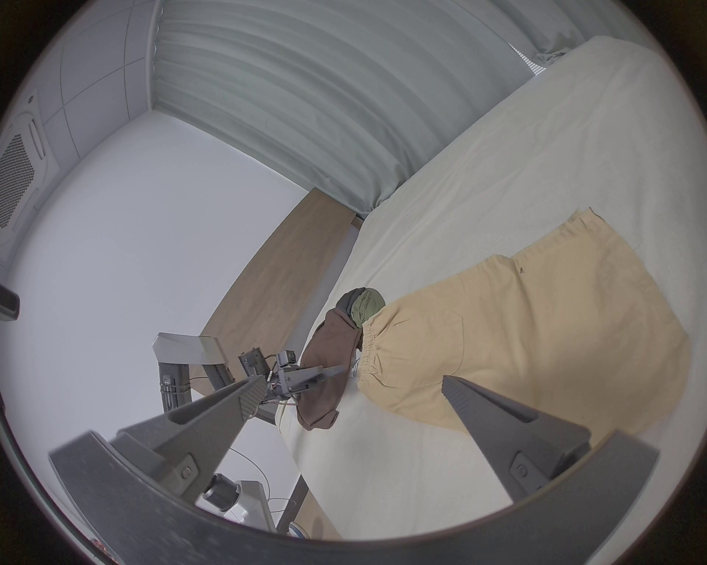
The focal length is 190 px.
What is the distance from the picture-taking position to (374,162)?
3.573 ft

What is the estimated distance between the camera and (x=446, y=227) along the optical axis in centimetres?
45.8

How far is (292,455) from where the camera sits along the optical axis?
44.8cm

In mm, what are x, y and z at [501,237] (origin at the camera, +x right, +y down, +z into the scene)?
(268, -82, 285)

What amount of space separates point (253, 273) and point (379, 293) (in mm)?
748

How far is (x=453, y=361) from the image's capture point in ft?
0.765

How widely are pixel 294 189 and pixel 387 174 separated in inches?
28.40

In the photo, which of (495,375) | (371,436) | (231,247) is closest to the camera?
(495,375)

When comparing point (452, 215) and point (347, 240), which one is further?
point (347, 240)

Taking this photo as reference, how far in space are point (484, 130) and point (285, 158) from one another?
125.8 centimetres

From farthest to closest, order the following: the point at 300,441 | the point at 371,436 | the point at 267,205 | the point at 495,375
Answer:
the point at 267,205 > the point at 300,441 > the point at 371,436 > the point at 495,375

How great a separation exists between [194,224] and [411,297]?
1.270m

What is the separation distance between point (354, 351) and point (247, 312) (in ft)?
2.242

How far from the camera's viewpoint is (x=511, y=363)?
0.161 meters

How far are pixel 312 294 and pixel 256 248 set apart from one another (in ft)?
1.467

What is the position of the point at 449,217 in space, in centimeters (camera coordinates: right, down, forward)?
(26.5, -18.0, 47.2)

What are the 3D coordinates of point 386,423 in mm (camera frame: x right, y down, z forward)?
(61, 247, 287)

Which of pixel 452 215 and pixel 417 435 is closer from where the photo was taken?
pixel 417 435

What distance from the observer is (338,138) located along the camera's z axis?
1.019 m

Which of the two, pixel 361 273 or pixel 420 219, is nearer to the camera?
pixel 420 219

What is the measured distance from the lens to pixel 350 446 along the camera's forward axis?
1.025ft

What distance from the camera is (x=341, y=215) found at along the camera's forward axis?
4.538 ft

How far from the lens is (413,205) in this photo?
2.475 feet
